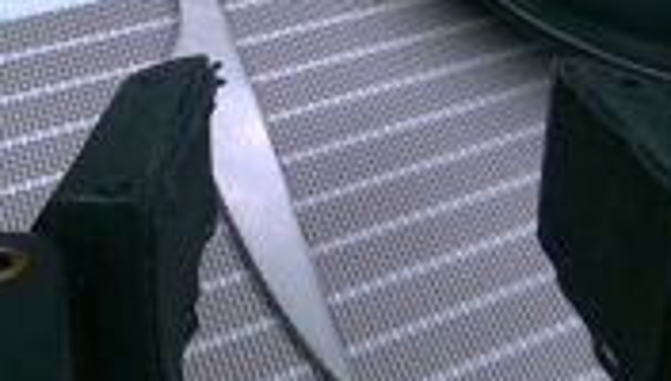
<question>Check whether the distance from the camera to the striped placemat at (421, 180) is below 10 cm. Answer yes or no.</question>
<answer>no</answer>
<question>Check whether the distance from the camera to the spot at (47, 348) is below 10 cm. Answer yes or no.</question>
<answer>yes</answer>
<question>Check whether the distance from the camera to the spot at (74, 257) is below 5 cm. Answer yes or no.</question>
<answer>no</answer>
